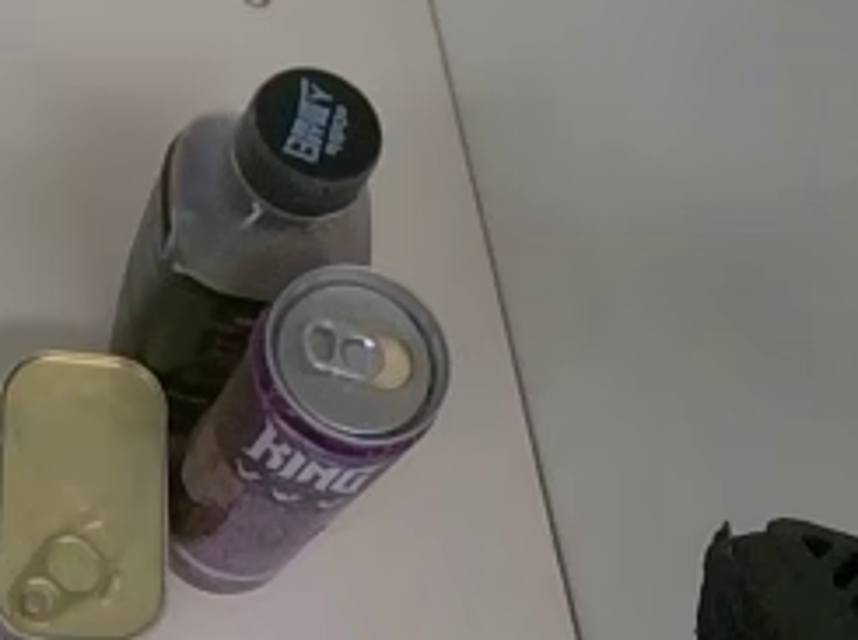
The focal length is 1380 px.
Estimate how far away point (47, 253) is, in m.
0.53
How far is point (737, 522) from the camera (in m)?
0.46
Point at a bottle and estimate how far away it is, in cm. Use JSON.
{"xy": [264, 183], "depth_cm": 38.9}
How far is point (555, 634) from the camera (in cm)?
54.5
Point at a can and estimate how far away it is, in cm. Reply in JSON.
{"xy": [334, 393], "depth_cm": 37.5}
